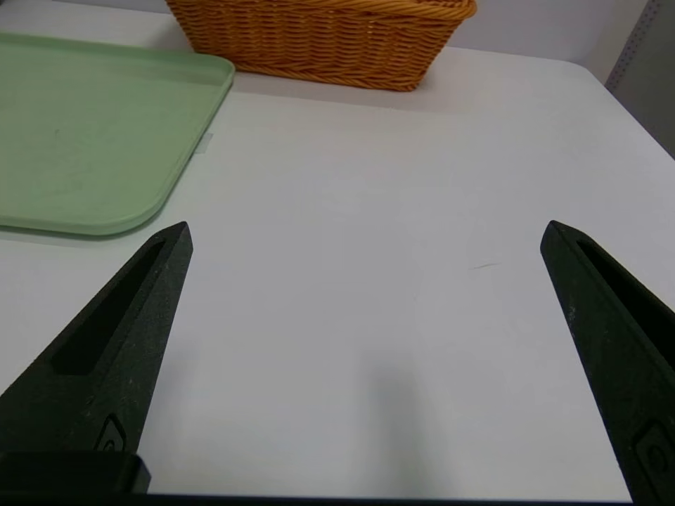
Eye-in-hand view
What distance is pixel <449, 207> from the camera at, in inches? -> About 12.3 inches.
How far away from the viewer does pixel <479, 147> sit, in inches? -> Roughly 15.1 inches.
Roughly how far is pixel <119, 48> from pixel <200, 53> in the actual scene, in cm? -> 7.8 centimetres or so.
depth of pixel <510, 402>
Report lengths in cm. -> The depth is 20.7 centimetres.
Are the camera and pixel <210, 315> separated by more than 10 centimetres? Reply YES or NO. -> YES
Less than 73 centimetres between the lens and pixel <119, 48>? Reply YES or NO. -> YES
